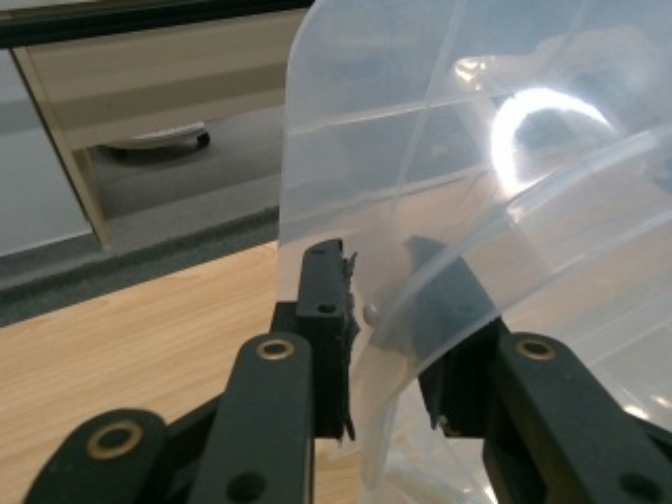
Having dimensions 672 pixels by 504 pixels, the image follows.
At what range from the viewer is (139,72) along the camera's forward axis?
122.1 cm

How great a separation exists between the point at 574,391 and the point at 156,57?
138.4 centimetres

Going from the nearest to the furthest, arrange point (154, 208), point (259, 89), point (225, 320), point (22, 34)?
point (225, 320) → point (22, 34) → point (259, 89) → point (154, 208)

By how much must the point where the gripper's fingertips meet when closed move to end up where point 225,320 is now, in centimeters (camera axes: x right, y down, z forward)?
(-10.7, 5.4, 29.5)

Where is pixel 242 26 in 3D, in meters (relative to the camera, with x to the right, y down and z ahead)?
(-0.265, -0.637, 1.276)

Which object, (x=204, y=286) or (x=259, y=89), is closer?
(x=204, y=286)

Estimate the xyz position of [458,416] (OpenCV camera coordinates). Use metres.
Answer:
(0.022, 0.030, 0.082)

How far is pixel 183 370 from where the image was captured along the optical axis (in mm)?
368

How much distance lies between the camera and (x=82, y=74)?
3.814ft

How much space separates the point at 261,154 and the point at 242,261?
4.841ft

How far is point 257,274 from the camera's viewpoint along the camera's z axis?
0.45 m

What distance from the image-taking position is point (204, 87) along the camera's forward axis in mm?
1321

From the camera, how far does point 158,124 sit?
51.80 inches

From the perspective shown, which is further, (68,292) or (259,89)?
(259,89)

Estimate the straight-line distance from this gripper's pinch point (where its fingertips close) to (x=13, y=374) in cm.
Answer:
37.9

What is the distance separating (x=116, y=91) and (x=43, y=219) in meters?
0.43

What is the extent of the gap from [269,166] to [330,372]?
69.67 inches

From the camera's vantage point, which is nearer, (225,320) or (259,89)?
(225,320)

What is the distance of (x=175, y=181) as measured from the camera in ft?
5.63

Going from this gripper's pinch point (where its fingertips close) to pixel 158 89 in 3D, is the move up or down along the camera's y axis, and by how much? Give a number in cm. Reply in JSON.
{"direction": "up", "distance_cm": 46.4}

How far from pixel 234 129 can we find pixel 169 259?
877 millimetres

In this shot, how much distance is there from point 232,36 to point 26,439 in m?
1.22

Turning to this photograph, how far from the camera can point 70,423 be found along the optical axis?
1.093 feet

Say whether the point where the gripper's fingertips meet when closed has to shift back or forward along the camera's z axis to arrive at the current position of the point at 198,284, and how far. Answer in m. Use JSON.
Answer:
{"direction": "forward", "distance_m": 0.330}

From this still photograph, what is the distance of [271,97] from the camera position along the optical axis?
4.700ft

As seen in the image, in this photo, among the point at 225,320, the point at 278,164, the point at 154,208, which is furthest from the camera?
the point at 278,164

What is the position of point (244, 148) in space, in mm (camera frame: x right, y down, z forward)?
(-385, -438, 1911)
